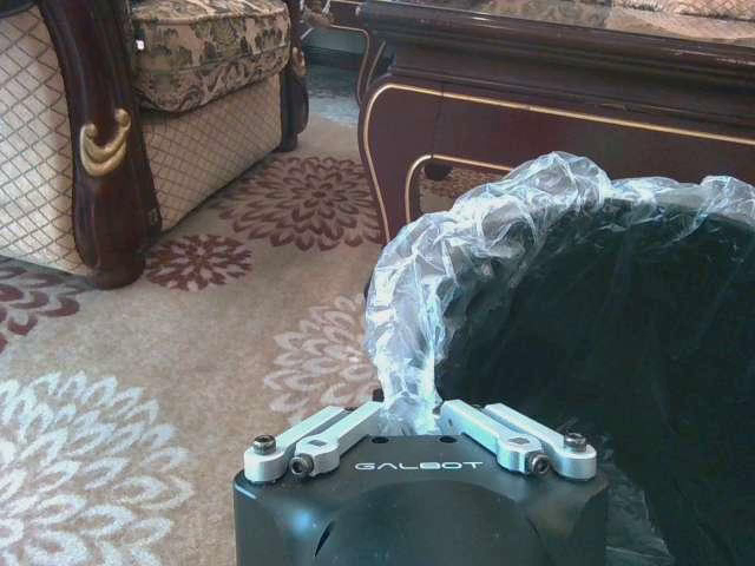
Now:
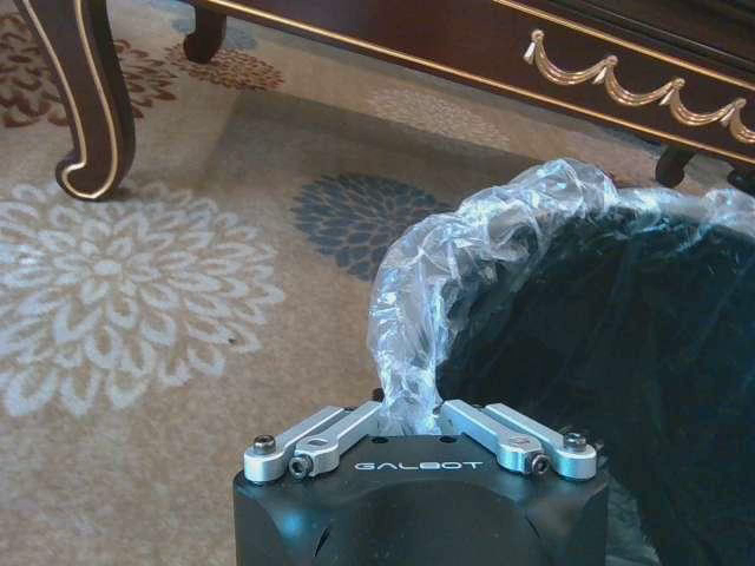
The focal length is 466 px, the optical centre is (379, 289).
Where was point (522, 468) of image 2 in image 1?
moved
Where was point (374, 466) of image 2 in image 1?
moved
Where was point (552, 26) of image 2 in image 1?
out of view
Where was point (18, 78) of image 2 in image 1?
[320, 210]
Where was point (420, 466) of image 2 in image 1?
moved
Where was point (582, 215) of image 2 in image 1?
moved
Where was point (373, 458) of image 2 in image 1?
moved
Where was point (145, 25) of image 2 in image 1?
hidden
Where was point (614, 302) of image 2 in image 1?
moved
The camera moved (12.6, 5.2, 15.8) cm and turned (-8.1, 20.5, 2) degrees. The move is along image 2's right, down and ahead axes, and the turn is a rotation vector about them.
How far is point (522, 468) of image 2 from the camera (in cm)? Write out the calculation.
Same point in image 1: it moved, so can't triangulate
Depth ≈ 12.5 cm
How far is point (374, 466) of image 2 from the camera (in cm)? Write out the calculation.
Same point in image 1: it moved, so can't triangulate
Depth ≈ 12.9 cm
